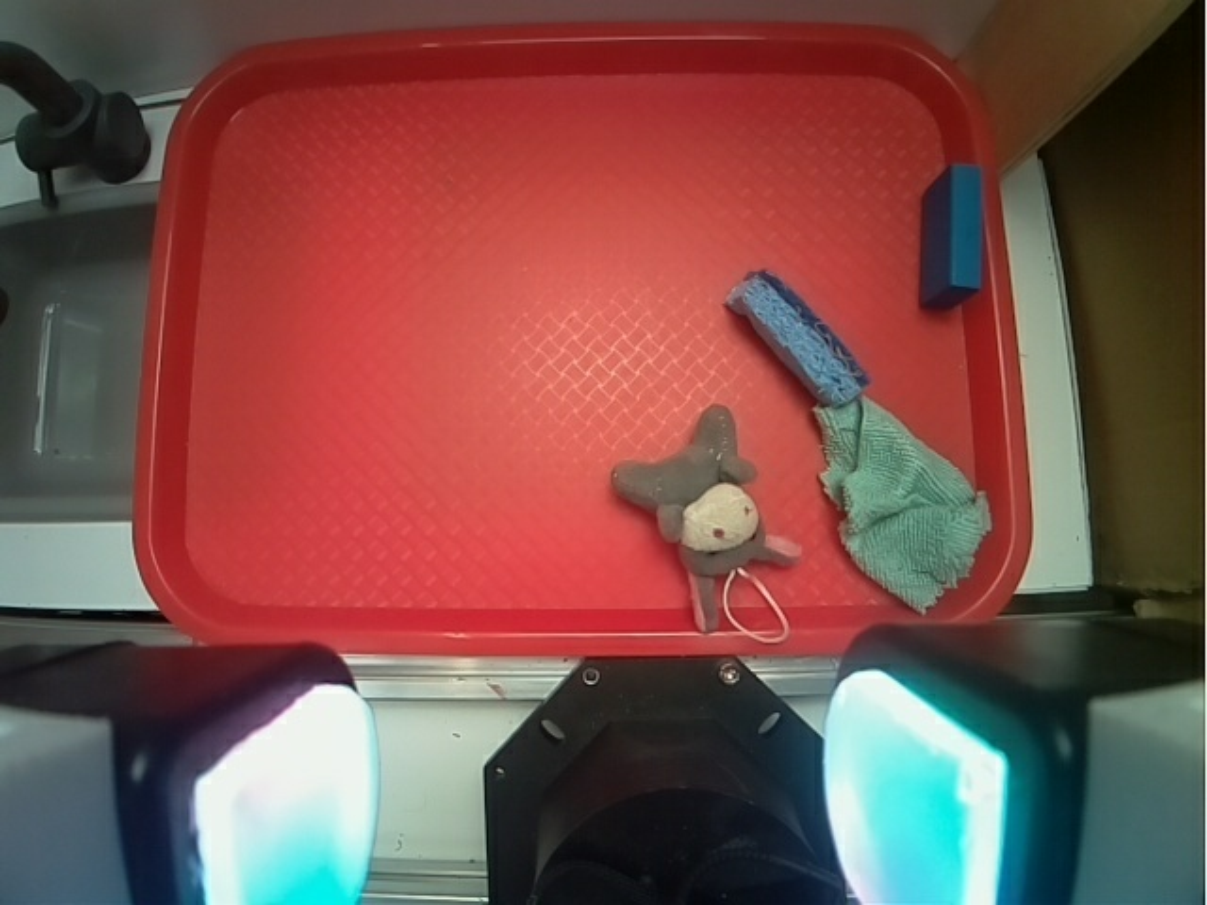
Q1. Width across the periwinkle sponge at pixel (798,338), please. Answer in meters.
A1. 0.025 meters

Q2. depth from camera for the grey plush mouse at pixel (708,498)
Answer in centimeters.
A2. 27.1 centimeters

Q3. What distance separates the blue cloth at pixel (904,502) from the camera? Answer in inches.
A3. 10.9 inches

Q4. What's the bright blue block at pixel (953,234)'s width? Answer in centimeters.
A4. 2.8 centimeters

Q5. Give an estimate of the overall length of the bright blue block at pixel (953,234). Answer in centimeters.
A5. 6.8 centimeters

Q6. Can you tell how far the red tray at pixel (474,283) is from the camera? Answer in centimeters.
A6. 31.4 centimeters

